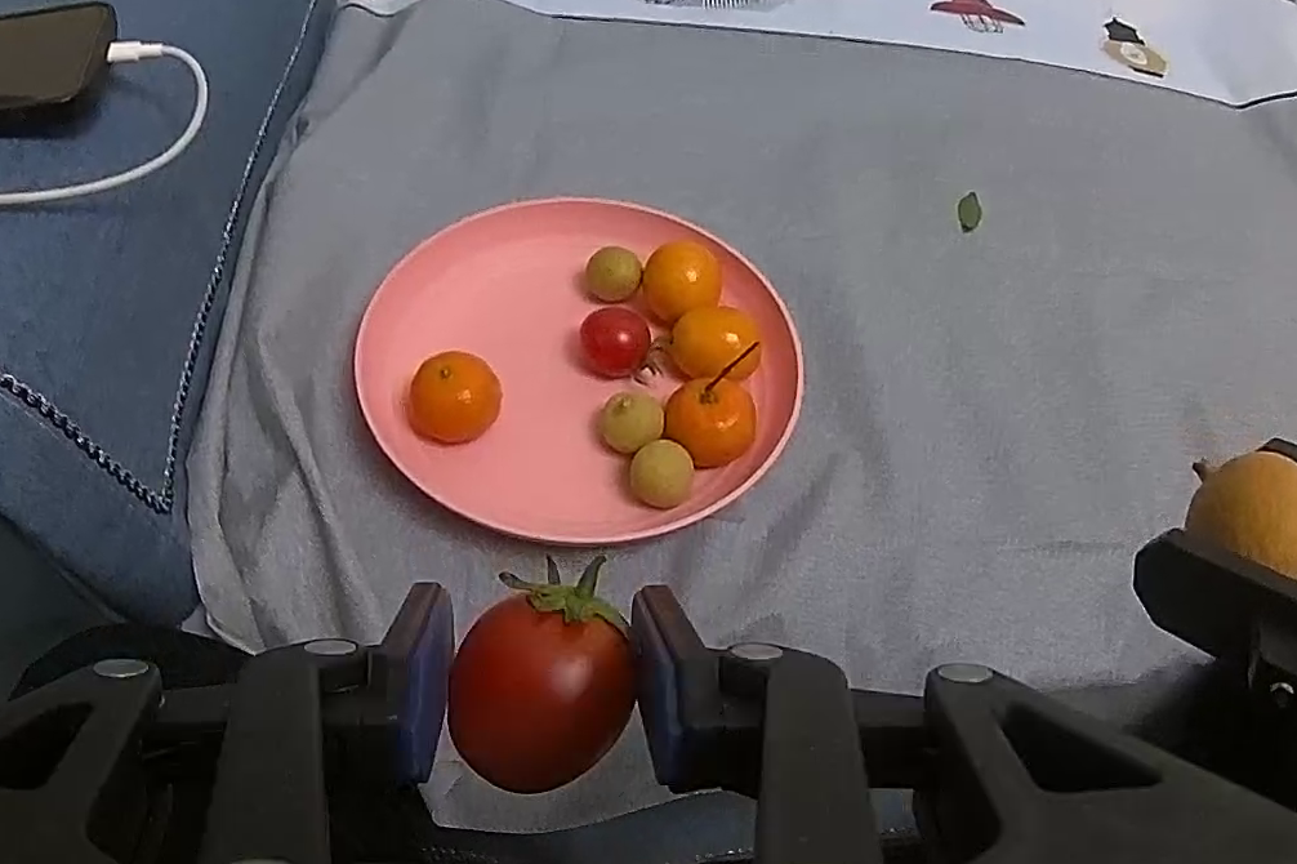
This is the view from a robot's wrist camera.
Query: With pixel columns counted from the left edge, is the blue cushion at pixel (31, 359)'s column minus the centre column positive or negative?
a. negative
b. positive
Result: a
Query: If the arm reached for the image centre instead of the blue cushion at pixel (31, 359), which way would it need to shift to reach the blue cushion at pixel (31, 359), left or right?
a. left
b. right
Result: a
